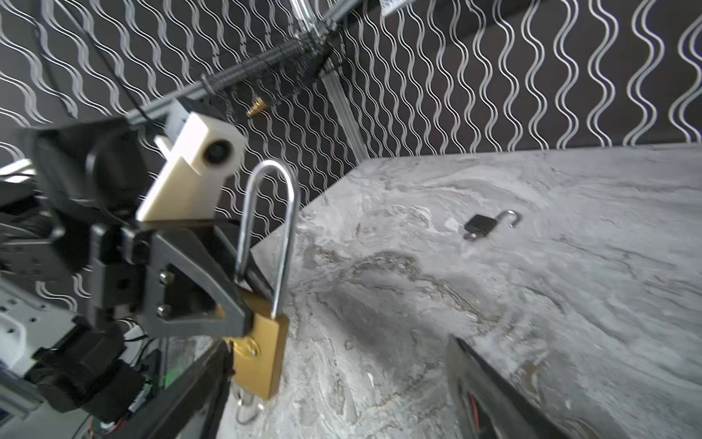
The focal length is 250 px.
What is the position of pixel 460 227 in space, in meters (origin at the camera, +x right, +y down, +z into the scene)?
(0.189, 0.021, 0.379)

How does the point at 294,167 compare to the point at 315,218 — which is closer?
the point at 315,218

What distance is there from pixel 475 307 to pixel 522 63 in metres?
0.42

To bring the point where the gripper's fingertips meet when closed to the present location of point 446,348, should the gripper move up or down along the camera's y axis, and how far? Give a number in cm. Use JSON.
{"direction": "down", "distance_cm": 7.9}

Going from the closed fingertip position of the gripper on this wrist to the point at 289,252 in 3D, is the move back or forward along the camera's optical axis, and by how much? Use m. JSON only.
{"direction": "forward", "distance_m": 0.042}

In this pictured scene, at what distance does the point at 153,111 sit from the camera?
0.56m

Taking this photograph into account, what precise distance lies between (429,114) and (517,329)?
0.53 meters

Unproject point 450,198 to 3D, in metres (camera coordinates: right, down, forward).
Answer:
(0.207, -0.026, 0.451)

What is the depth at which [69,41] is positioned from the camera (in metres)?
0.50

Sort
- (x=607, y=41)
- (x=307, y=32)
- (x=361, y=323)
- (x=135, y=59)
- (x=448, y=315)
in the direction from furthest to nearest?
(x=307, y=32), (x=135, y=59), (x=607, y=41), (x=361, y=323), (x=448, y=315)

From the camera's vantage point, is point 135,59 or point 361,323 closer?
point 361,323

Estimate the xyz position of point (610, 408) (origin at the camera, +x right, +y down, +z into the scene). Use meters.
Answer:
(0.189, 0.127, 0.171)

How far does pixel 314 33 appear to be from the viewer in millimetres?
717

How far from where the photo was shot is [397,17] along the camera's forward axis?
564mm

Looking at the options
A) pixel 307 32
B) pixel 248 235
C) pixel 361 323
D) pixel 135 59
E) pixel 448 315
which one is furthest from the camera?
pixel 307 32

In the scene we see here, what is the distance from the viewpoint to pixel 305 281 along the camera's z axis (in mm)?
453

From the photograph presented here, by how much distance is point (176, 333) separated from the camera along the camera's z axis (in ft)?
0.51

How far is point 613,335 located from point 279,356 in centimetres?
26.5

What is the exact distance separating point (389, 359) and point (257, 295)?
0.18 metres

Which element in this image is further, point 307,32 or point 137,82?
point 307,32

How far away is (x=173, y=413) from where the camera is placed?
63 millimetres

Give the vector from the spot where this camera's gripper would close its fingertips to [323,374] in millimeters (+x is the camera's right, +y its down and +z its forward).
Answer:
(-16, 127, 194)

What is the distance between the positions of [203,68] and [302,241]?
1.584 ft

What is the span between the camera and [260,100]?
0.58 metres

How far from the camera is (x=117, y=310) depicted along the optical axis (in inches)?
6.27

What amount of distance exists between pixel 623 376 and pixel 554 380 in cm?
4.1

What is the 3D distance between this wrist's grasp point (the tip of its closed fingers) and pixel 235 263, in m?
0.10
